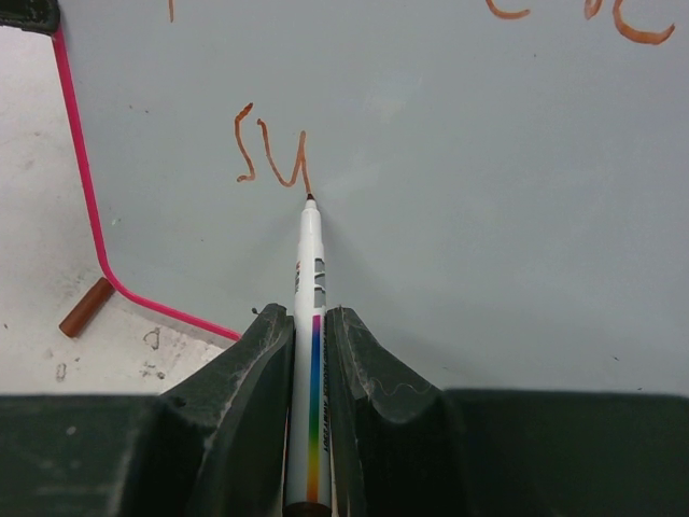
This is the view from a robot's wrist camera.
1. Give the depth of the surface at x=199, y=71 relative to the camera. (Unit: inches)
7.3 inches
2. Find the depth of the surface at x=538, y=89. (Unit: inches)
5.9 inches
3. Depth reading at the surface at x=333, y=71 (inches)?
6.6 inches
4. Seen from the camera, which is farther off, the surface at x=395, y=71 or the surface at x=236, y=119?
the surface at x=236, y=119
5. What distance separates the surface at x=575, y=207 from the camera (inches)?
6.5 inches
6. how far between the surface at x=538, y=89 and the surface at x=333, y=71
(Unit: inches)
2.7 inches
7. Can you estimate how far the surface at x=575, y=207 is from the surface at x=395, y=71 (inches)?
3.1 inches
